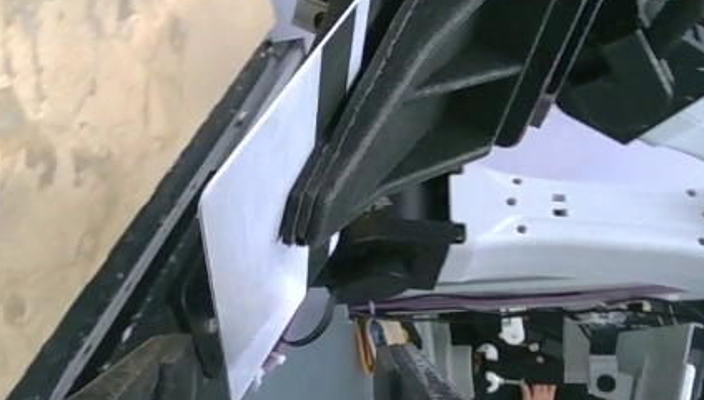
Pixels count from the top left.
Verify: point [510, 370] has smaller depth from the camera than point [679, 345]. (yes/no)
no
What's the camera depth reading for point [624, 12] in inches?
Point [624, 12] appears at a camera distance of 10.4 inches.
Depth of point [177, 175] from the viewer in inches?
The range from the camera to point [177, 175] is 17.0 inches.
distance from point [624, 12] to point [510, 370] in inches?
The Euclidean distance from point [624, 12] to point [510, 370] measures 51.6 inches.
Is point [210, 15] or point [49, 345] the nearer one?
Comparing how far point [210, 15] and point [49, 345] are from the camera, the nearer is point [49, 345].
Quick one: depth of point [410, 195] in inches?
Relative to the camera, point [410, 195] sits at a depth of 17.4 inches.
